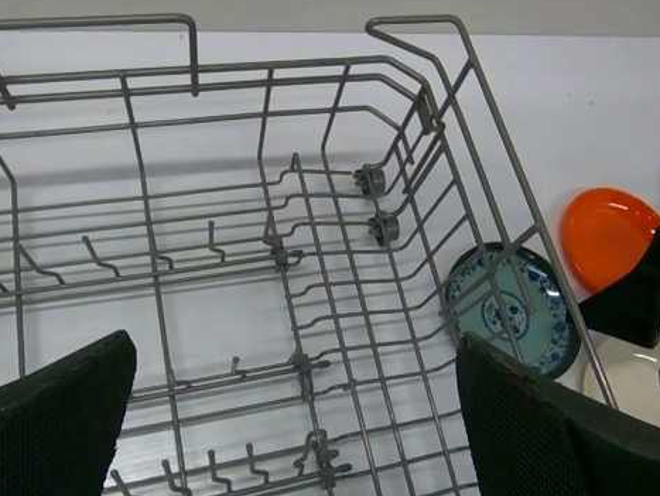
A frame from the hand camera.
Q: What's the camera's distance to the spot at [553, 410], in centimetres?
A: 9.1cm
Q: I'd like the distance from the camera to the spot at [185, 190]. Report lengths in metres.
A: 0.536m
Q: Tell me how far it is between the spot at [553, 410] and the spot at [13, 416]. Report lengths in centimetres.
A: 8.9cm
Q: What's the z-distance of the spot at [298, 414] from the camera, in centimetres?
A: 46.8cm
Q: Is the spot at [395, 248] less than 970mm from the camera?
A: yes
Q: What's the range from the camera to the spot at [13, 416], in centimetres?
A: 8.7cm
